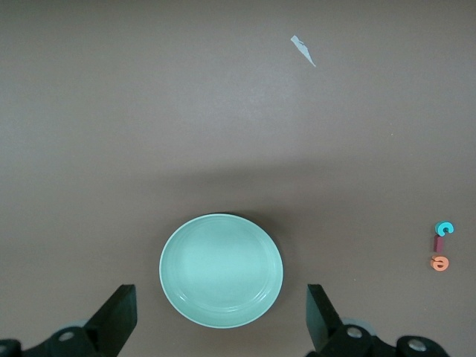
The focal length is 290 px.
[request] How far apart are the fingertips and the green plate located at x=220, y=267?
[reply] Close to 13 in.
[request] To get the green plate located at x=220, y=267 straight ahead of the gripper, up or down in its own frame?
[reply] Move down.
